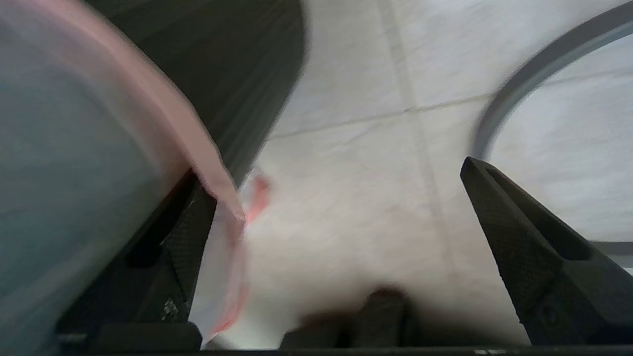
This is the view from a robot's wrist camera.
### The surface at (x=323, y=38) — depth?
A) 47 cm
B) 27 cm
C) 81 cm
B)

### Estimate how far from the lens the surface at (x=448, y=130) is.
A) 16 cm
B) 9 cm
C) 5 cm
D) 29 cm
D)

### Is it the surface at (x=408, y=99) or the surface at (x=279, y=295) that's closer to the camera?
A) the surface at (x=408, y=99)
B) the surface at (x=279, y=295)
A)

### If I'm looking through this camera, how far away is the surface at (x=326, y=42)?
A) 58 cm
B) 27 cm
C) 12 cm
B)

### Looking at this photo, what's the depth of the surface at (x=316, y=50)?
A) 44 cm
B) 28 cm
B)

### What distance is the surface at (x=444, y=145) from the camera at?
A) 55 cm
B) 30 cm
B)

